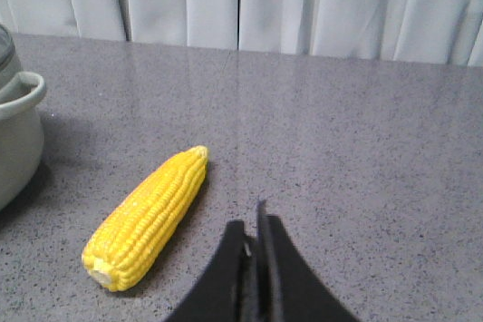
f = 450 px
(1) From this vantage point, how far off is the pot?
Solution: About 365 millimeters.
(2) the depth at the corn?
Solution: Around 335 millimeters.
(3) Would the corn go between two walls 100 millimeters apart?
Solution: yes
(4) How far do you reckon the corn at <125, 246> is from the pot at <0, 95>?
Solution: Estimated: 161 millimeters.
